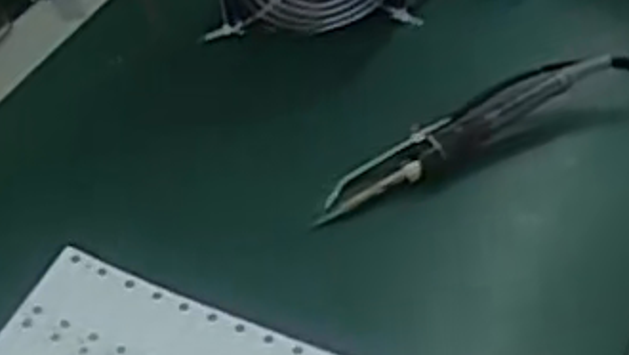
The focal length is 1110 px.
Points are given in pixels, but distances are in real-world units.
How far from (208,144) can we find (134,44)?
83 mm

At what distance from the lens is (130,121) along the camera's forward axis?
70.9 centimetres

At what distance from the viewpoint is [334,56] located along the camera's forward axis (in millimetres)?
748

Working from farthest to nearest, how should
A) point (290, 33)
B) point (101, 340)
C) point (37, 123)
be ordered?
1. point (290, 33)
2. point (37, 123)
3. point (101, 340)

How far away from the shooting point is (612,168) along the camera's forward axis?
737 mm

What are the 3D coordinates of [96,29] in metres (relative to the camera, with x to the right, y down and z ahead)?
(-0.144, -0.097, 0.729)

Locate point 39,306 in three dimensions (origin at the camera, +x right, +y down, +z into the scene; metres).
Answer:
(-0.140, 0.065, 0.569)

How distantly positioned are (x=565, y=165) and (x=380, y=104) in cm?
13.5

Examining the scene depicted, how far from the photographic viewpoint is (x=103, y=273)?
0.587m

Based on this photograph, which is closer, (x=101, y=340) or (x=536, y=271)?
(x=101, y=340)

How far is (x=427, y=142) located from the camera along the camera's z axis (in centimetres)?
65.0

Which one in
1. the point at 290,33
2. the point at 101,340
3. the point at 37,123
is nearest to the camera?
the point at 101,340

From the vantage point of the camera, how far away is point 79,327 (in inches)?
22.23

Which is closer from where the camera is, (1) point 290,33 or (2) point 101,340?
(2) point 101,340

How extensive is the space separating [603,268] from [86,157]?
1.177ft

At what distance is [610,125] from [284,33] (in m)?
0.222

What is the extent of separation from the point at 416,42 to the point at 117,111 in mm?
216

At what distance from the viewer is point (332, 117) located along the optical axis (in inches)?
29.69

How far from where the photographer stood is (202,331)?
0.572m

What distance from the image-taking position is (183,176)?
74.0cm

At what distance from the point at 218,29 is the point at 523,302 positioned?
275mm

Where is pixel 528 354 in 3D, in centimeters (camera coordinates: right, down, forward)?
(14.9, 12.2, 78.2)
